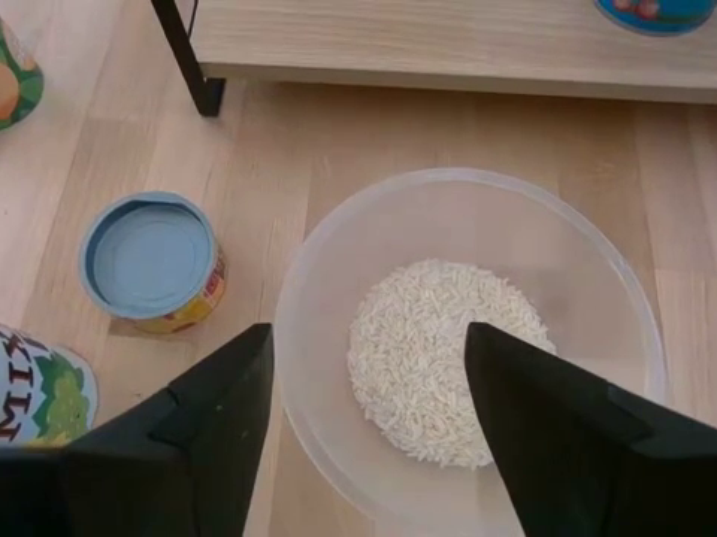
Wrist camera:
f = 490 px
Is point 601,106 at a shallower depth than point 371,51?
nope
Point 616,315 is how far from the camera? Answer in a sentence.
From where the picture was taken, point 616,315 is about 0.217 m away.
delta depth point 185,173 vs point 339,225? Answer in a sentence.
The distance from the camera to point 185,173 minus the distance to point 339,225 comes out to 0.056 m.
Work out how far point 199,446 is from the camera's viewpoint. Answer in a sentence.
Point 199,446 sits 0.059 m from the camera.
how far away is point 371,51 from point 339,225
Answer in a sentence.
The vector from point 339,225 to point 371,51 has a length of 0.102 m.
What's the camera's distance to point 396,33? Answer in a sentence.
The camera sees point 396,33 at a depth of 0.260 m.
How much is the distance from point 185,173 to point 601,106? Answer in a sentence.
The estimated distance from point 601,106 to point 185,173 is 0.251 m.
